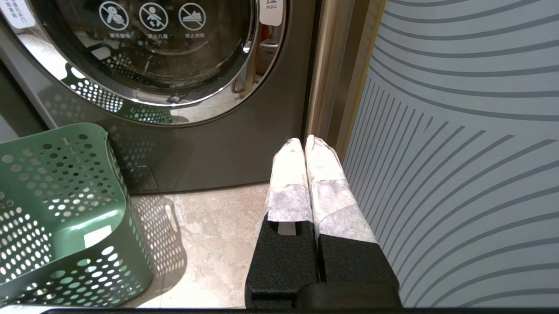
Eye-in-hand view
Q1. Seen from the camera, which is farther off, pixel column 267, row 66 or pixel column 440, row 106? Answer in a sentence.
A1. Checking pixel column 267, row 66 against pixel column 440, row 106, the farther from the camera turns out to be pixel column 267, row 66.

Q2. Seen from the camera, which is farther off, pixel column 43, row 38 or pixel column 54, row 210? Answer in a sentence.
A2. Checking pixel column 43, row 38 against pixel column 54, row 210, the farther from the camera turns out to be pixel column 54, row 210.

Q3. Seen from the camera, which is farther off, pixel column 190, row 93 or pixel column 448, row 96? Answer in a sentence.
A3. Checking pixel column 190, row 93 against pixel column 448, row 96, the farther from the camera turns out to be pixel column 190, row 93.

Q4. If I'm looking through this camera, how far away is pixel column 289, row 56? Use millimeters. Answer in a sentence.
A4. From where the picture was taken, pixel column 289, row 56 is about 647 mm away.

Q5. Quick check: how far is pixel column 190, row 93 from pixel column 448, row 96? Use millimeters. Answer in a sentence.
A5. A straight line from pixel column 190, row 93 to pixel column 448, row 96 would be 566 mm long.

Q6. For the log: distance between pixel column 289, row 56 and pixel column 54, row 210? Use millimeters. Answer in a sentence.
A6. The 3D distance between pixel column 289, row 56 and pixel column 54, row 210 comes to 739 mm.

